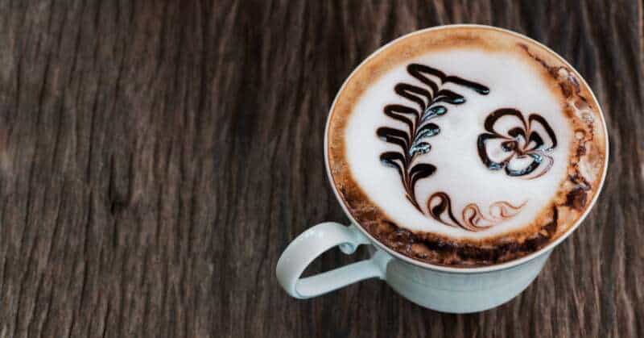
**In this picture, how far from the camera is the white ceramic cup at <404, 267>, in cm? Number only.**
41.1

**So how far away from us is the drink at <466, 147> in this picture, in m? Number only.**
0.414

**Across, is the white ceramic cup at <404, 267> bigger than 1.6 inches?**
Yep.

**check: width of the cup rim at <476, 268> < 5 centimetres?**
Nope.

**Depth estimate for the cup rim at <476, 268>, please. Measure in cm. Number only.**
38.6

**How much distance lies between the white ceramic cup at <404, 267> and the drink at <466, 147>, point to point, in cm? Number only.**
4.7

